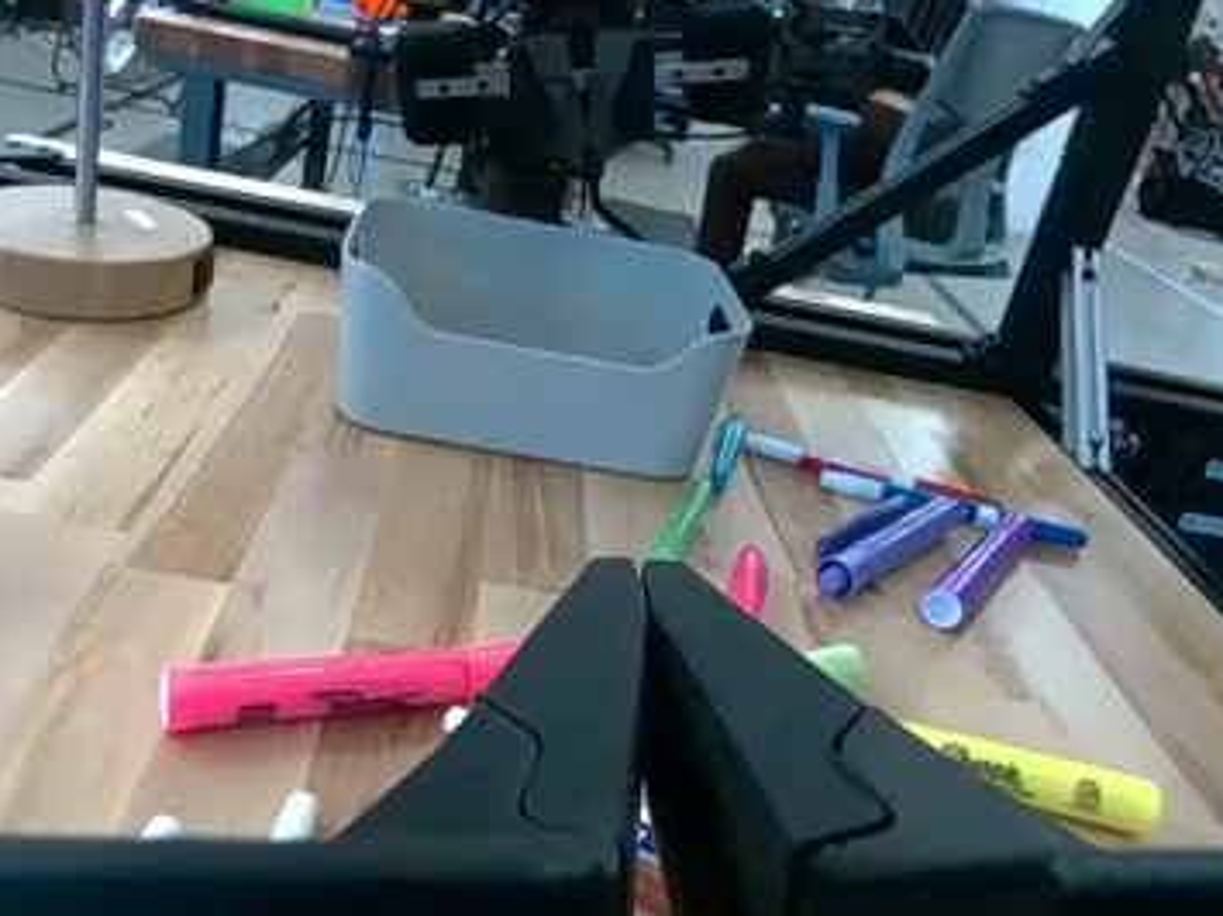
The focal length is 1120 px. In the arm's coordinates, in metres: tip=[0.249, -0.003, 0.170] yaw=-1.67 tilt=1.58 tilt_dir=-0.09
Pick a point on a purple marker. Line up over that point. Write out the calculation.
Purple marker: pixel (969, 583)
Where the gripper would land: below the image
Offset right in the image ≈ 0.197 m
Offset up in the image ≈ 0.338 m
Image right, in the arm's axes = (cos(yaw), sin(yaw)) = (cos(-1.67), sin(-1.67)) = (-0.099, -0.995)
Image up, in the arm's axes = (-sin(yaw), cos(yaw)) = (0.995, -0.099)
Move = offset right × image right + offset up × image up = 0.197 × (-0.099, -0.995) + 0.338 × (0.995, -0.099) = (0.317, -0.229) m
Target = tip + move = (0.249, -0.003) + (0.317, -0.229) = (0.566, -0.232) m
Length of the move = √(0.317² + (-0.229)²) = 0.391 m
Lined up before the move (within 0.02 m)? 0.391 ≥ 0.02, so no
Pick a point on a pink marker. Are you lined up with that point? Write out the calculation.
Pink marker: pixel (280, 690)
Where the gripper would land: below the image
Offset right in the image ≈ -0.067 m
Offset up in the image ≈ 0.189 m
Image right, in the arm's axes = (cos(yaw), sin(yaw)) = (cos(-1.67), sin(-1.67)) = (-0.099, -0.995)
Image up, in the arm's axes = (-sin(yaw), cos(yaw)) = (0.995, -0.099)
Move = offset right × image right + offset up × image up = -0.067 × (-0.099, -0.995) + 0.189 × (0.995, -0.099) = (0.195, 0.048) m
Target = tip + move = (0.249, -0.003) + (0.195, 0.048) = (0.444, 0.045) m
Length of the move = √(0.195² + 0.048²) = 0.201 m
Lined up (within 0.02 m)? 0.201 ≥ 0.02, so no
